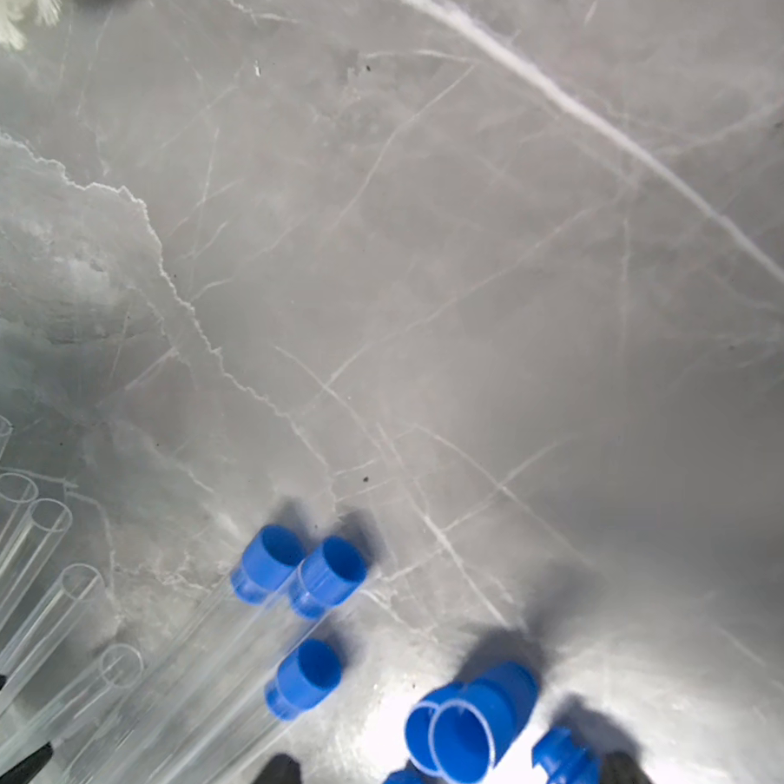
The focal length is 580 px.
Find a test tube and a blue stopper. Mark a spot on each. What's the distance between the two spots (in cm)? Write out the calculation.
Test tube: at (310, 671), depth ≈ 16.1 cm
Blue stopper: at (501, 696), depth ≈ 12.4 cm
Offset in the image plane ≈ 4.9 cm
Depth offset = 16.1 − 12.4 = 3.7 cm
Straight-line distance = √(offset in the image plane² + depth offset²) = √(4.9² + 3.7²) = 6.1 cm
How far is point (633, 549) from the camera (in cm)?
13.3
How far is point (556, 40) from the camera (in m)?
0.139
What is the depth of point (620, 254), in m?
0.133
